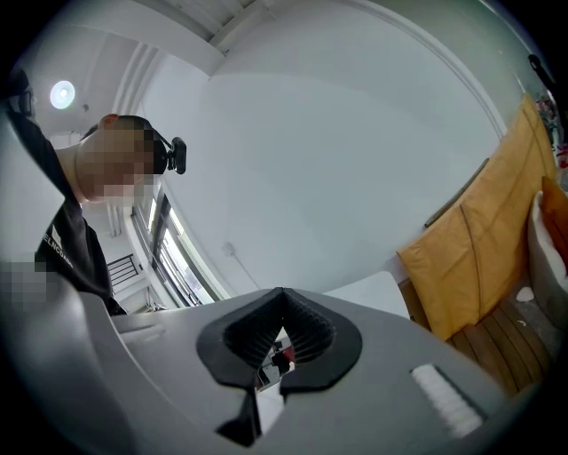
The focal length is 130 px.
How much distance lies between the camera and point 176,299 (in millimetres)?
2749

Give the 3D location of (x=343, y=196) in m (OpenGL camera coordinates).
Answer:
(0.262, 0.129, -0.586)

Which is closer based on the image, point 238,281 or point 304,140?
point 304,140

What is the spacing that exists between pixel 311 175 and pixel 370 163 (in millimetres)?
271

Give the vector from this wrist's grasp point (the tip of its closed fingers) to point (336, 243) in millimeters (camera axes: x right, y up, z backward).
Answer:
(262, -43, -543)

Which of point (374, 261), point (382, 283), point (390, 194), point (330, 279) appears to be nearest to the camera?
point (382, 283)

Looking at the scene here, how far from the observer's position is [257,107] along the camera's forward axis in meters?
0.592

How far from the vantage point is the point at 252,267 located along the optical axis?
88.4cm

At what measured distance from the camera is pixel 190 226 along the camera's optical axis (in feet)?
3.379

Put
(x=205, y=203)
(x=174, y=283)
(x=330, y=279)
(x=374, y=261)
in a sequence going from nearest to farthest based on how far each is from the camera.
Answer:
(x=374, y=261), (x=330, y=279), (x=205, y=203), (x=174, y=283)

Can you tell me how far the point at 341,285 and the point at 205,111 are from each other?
57.13 inches

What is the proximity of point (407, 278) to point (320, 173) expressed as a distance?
0.718 meters

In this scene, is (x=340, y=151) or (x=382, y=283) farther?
(x=340, y=151)

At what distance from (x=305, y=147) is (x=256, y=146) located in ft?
0.879

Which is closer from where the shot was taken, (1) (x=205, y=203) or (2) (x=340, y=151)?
(2) (x=340, y=151)

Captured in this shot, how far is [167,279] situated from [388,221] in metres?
4.012

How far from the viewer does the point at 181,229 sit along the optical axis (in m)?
1.781

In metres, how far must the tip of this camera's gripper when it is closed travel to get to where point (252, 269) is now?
0.854

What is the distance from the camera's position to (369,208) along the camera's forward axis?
21.87 inches

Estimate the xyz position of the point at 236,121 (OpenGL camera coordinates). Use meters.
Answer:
(-0.291, 0.611, -0.656)

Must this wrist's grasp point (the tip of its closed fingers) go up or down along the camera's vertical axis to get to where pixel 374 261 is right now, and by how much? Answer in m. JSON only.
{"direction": "down", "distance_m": 0.134}

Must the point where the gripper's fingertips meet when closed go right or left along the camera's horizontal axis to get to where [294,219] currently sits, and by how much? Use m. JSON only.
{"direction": "right", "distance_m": 0.050}

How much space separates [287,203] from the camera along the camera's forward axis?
2.255ft

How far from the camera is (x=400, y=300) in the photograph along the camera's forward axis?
0.282 meters

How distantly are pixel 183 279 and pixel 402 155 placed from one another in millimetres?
3308

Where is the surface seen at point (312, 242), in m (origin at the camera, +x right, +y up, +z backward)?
(0.140, -0.090, -0.692)

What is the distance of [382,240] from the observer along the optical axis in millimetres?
566
